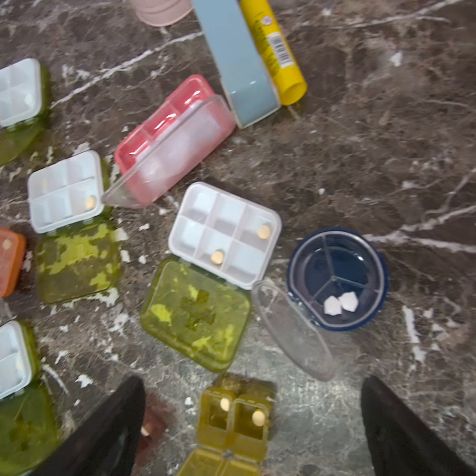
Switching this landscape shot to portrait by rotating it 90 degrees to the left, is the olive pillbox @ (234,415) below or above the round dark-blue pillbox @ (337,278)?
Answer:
below
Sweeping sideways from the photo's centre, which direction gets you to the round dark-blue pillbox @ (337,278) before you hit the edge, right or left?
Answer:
right
